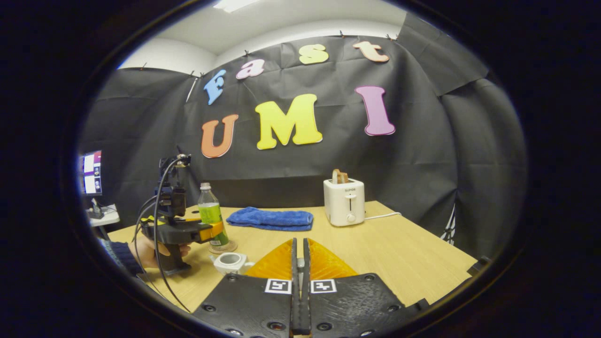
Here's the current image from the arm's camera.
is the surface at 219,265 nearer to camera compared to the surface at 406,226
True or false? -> True.
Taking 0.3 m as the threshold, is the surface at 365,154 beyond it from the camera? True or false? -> True.
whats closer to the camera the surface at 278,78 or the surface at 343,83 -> surface at 343,83
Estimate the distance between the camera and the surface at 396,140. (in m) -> 0.588
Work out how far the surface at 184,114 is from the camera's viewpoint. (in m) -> 0.930
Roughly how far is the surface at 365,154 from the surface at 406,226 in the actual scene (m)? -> 0.406
